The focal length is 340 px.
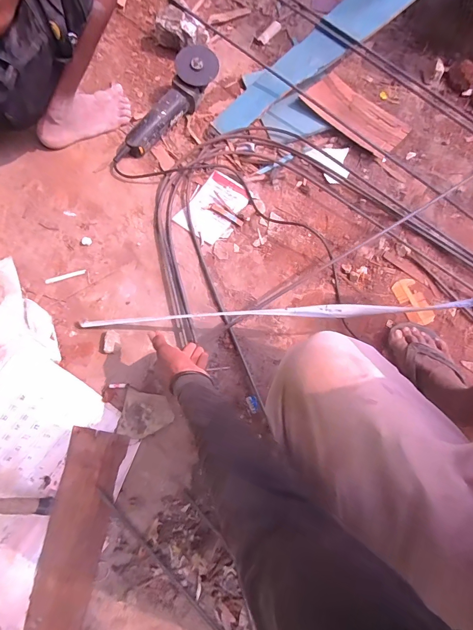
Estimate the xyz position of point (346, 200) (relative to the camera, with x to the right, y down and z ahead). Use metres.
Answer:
(0.256, -0.266, 0.779)

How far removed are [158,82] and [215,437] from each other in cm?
89.7

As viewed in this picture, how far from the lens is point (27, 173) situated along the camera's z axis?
0.767m

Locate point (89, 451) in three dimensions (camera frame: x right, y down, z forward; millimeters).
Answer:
(-270, 251, 620)

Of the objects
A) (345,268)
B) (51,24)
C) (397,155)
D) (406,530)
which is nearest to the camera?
(406,530)

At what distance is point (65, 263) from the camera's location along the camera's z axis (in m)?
0.721

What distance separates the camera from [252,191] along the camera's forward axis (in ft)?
2.581

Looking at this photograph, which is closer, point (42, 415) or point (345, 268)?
point (42, 415)

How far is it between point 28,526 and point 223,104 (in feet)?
3.254

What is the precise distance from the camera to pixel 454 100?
83.3 centimetres

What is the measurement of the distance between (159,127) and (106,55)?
1.076 feet

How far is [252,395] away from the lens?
0.644m

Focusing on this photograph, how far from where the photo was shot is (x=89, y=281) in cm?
71.5

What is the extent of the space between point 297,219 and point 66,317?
545 mm

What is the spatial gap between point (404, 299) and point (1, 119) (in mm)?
873

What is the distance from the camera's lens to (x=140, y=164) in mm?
795

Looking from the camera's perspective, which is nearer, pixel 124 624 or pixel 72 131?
pixel 124 624

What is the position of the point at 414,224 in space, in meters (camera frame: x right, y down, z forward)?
(0.389, -0.199, 0.734)

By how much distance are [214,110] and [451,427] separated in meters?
0.841

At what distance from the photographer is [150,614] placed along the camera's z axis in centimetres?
54.8

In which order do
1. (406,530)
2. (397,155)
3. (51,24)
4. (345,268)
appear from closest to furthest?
(406,530) → (51,24) → (345,268) → (397,155)

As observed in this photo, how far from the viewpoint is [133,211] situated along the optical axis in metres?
0.751

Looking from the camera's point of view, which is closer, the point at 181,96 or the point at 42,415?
the point at 42,415
